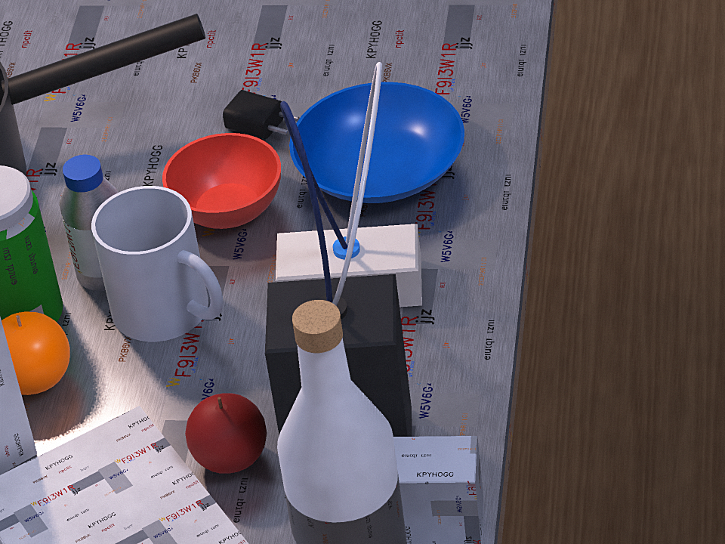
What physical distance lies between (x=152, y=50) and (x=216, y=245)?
0.562 feet

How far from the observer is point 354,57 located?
2247 mm

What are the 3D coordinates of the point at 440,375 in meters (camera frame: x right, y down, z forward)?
(0.060, 0.079, 1.959)

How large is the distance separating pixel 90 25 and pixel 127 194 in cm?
35.9

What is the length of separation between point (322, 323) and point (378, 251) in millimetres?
426

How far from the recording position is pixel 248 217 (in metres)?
2.07

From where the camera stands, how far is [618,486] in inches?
117.47

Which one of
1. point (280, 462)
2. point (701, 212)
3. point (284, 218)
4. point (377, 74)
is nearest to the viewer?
point (280, 462)

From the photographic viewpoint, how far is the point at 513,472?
118.68 inches

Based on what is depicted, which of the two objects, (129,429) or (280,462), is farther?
(129,429)

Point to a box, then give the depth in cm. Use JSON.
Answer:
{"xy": [440, 489], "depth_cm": 179.4}

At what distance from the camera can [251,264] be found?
2069mm

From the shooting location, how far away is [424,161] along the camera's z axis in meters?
2.13

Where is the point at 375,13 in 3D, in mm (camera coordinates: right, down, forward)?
(12, -232, 2290)

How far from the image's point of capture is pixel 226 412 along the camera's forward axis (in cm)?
187.5

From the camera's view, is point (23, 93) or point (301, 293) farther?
point (23, 93)

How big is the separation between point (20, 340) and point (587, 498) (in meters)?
1.17

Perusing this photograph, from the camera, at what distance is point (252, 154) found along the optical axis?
212.8cm
